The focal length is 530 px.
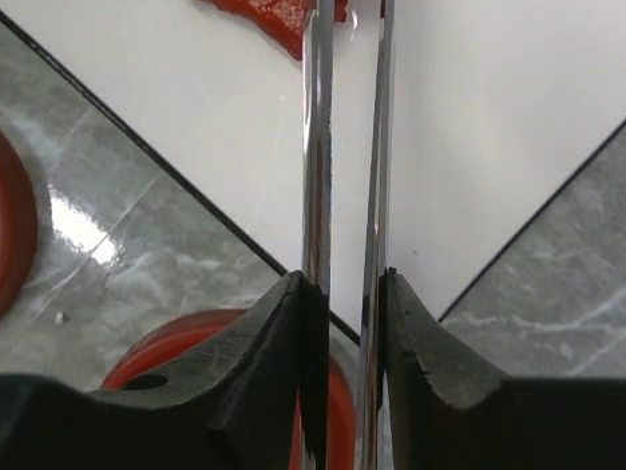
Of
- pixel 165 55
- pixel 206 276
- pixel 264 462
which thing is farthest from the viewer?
pixel 206 276

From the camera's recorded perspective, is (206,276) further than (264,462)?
Yes

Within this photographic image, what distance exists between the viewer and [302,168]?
212mm

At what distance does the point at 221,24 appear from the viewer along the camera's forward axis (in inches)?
8.07

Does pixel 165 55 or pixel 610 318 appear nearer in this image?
pixel 165 55

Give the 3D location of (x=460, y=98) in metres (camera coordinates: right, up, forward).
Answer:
(0.062, 0.057, 0.214)

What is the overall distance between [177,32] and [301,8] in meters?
0.049

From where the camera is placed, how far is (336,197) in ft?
0.710

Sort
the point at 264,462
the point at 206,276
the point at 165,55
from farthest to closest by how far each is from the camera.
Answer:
the point at 206,276
the point at 165,55
the point at 264,462

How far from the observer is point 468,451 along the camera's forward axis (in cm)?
4.4

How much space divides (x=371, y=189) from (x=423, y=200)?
23mm

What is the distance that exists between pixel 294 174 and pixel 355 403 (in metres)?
0.103

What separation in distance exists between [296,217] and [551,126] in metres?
0.115

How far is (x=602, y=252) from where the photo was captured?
0.791 ft

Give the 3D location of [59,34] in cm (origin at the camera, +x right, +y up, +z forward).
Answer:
(-9.1, 7.2, 19.5)

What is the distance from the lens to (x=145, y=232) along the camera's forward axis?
22.8cm

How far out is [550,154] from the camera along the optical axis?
8.51 inches

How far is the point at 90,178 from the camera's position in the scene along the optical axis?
0.223 m

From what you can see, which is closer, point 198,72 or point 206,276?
point 198,72

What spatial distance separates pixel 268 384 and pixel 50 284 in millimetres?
169

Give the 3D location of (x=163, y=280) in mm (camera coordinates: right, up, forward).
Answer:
(-63, -19, 231)

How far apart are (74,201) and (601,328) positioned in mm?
247

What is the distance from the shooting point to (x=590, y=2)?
0.206 meters
